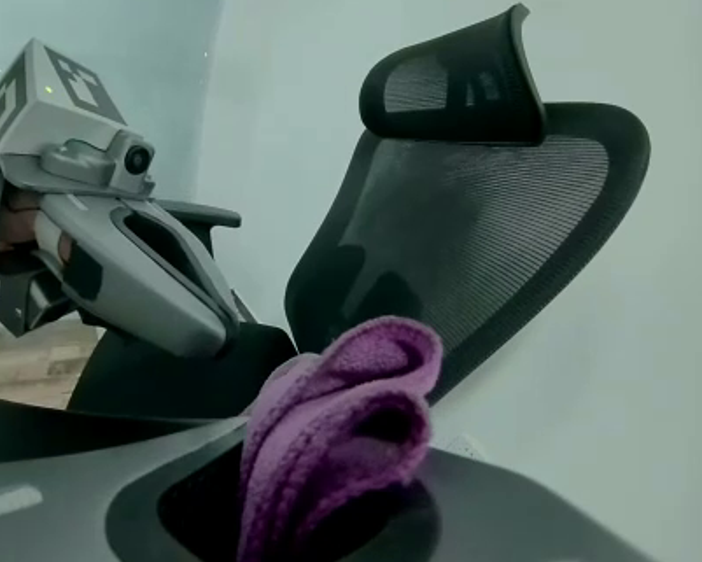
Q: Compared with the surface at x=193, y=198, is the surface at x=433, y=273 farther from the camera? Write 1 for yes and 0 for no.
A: 0
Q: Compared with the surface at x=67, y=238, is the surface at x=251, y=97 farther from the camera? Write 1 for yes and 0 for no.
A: 1
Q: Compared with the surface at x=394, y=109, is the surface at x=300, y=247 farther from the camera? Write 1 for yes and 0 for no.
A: 1
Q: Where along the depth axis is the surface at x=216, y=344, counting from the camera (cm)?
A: Approximately 9.4 cm.
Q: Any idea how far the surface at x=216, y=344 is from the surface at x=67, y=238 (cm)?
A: Approximately 7.7 cm.
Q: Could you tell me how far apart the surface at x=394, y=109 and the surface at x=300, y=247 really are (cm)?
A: Approximately 63.6 cm.
